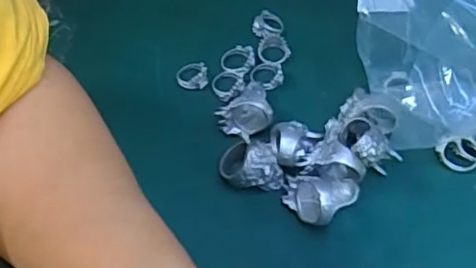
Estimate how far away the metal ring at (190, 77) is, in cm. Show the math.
Endpoints: (175, 76), (208, 76)
True size ≈ 2.2 cm
Size in the image = 208 − 175 = 33 px
Focal length ≈ 550 px
Distance from the camera = focal length × true size / size in the image = 550 × 2.2 / 33 = 36.7 cm
